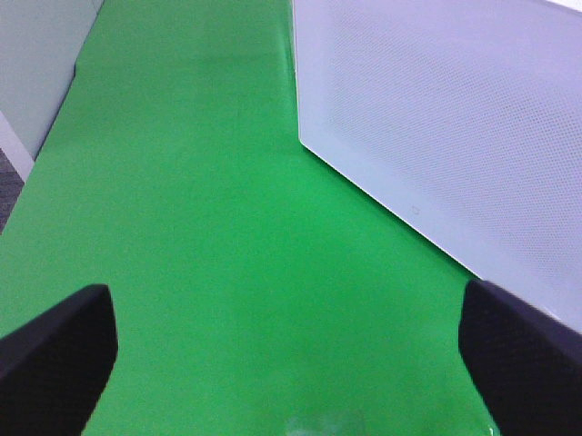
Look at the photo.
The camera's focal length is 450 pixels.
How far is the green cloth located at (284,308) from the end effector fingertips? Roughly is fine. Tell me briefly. The distance from the fingertips to the green cloth located at (284,308) is 0.30 m.
